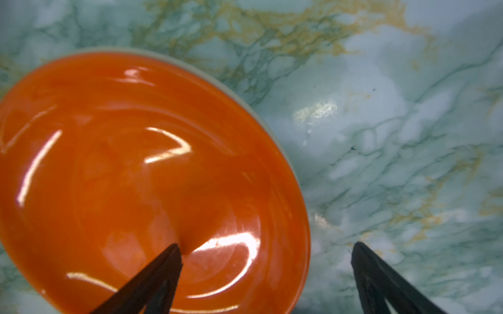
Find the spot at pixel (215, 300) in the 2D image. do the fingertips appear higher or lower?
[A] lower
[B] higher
[B] higher
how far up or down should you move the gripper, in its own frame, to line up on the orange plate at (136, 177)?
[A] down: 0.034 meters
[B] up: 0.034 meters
[B] up: 0.034 meters
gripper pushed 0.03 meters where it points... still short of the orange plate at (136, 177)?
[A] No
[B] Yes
[A] No
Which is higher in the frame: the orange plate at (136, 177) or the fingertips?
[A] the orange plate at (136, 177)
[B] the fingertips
[A] the orange plate at (136, 177)
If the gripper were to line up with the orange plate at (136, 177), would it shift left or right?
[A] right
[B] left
[B] left
